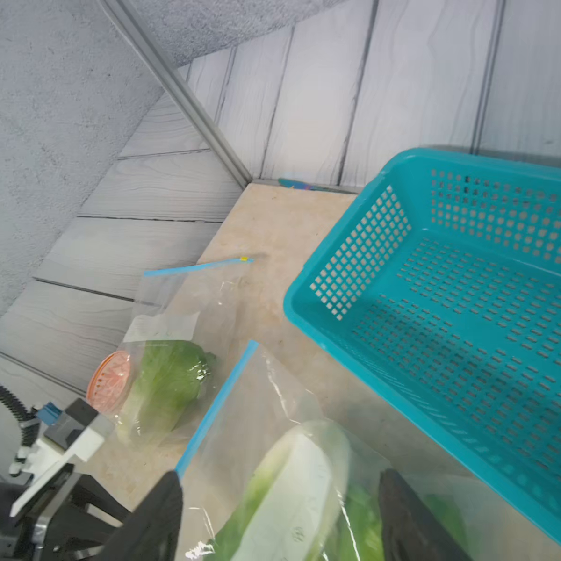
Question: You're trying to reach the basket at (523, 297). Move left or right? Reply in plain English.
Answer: Easy: right.

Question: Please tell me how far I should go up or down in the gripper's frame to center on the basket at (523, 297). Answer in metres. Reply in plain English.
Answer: Go 0.065 m down.

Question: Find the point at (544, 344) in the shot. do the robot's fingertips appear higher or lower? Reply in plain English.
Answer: In the shot, the robot's fingertips appear lower than the point at (544, 344).

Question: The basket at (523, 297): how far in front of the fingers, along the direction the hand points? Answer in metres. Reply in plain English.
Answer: Approximately 0.247 m.

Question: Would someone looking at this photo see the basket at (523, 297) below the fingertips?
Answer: No.

